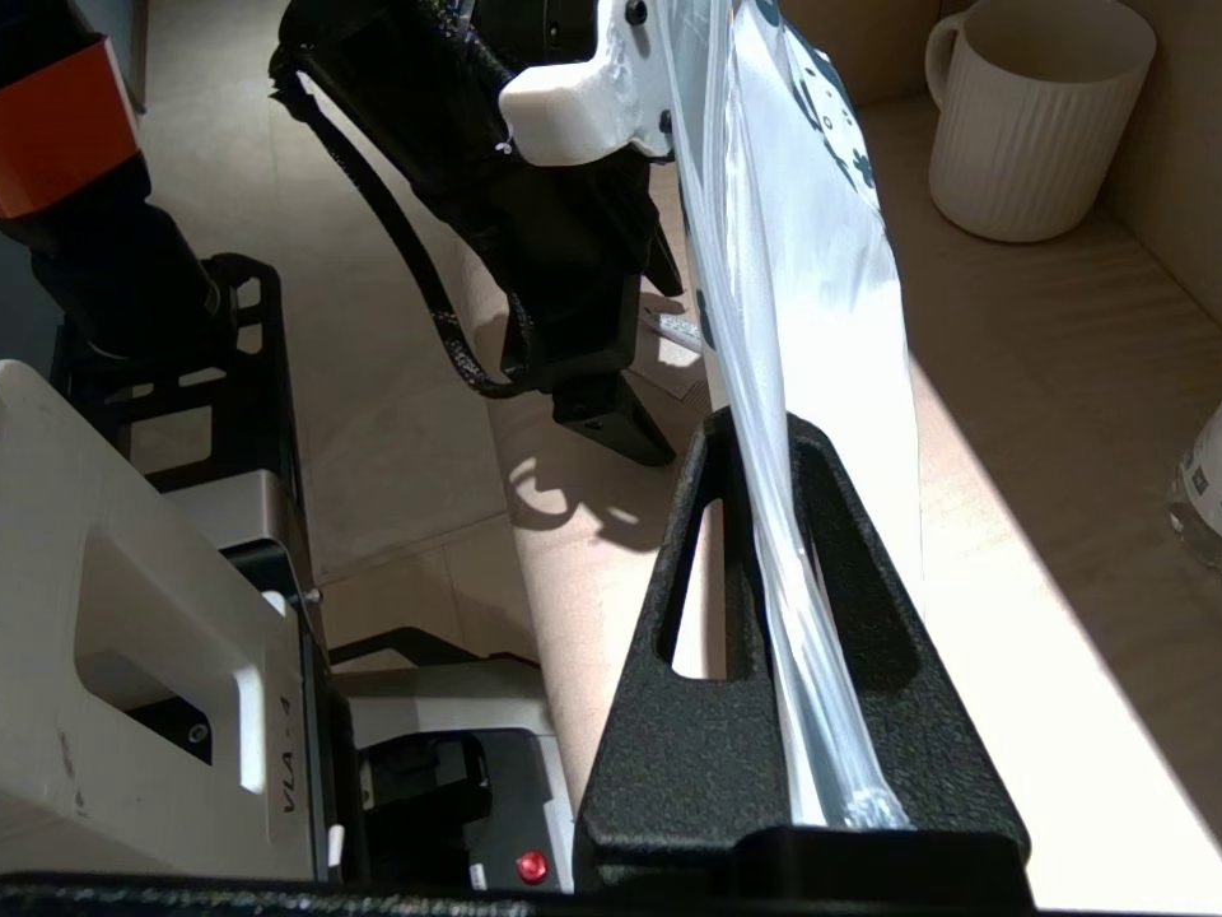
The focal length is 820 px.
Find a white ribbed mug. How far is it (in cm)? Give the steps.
Pixel: (1021, 182)
Opposite edges: (940, 120), (1127, 120)
Size in the image = 1127 - 940 = 187 px
True size ≈ 8.6 cm
Depth = focal length · true size / size in the image = 820 · 8.6 / 187 = 37.7 cm
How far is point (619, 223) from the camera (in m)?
0.29
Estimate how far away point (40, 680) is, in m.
0.23
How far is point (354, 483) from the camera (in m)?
1.32
